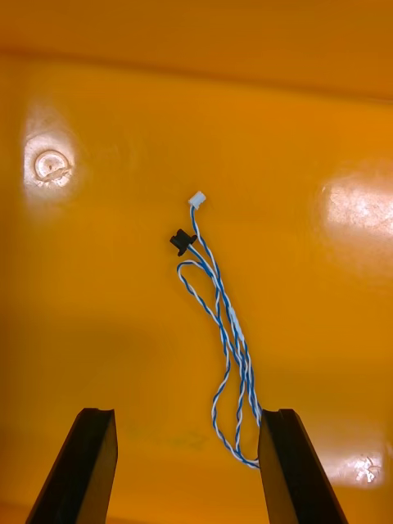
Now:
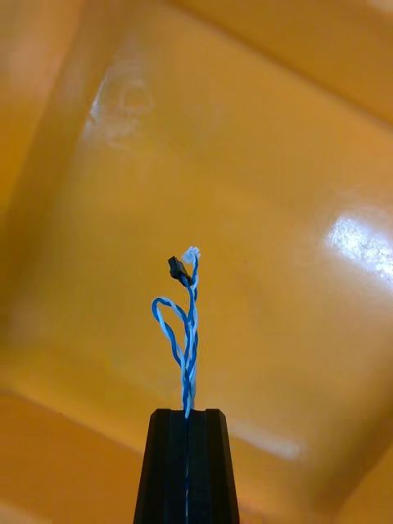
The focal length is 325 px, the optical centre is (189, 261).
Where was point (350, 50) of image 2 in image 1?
[240, 35]
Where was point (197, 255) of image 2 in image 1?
moved
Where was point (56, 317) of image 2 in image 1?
[52, 415]
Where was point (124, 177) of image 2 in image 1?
[66, 248]
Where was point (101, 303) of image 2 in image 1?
[92, 384]
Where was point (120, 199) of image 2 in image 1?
[71, 271]
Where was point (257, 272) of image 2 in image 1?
[241, 296]
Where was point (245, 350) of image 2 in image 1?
[261, 384]
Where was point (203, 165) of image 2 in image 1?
[142, 206]
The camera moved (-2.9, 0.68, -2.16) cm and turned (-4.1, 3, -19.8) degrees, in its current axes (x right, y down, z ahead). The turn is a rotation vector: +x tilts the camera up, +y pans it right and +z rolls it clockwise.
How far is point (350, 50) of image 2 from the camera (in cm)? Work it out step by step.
Same point in image 1: (240, 35)
Lens distortion: too large to triangulate
Depth by eye ≈ 15.7 cm
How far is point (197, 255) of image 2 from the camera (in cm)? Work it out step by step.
Same point in image 1: it moved, so can't triangulate
Depth by eye ≈ 20.3 cm
